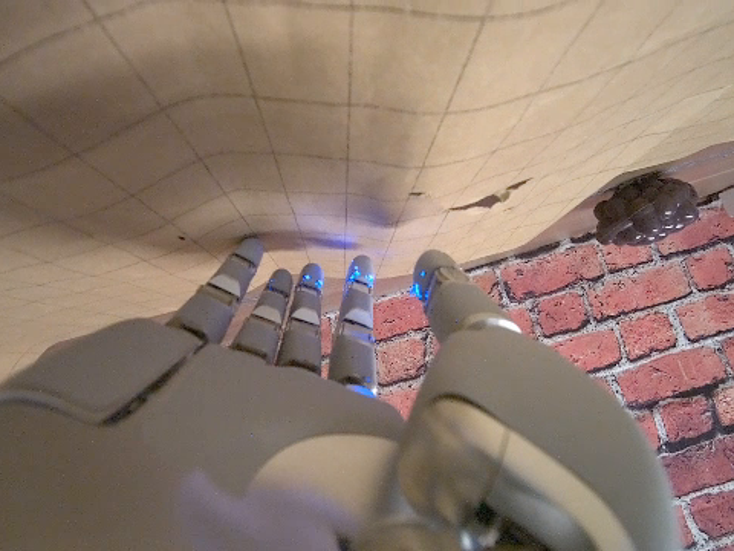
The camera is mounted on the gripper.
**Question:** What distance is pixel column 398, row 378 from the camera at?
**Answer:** 22.3 inches

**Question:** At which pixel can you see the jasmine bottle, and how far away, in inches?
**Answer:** No jasmine bottle visible

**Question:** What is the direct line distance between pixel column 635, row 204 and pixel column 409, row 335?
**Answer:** 13.2 inches

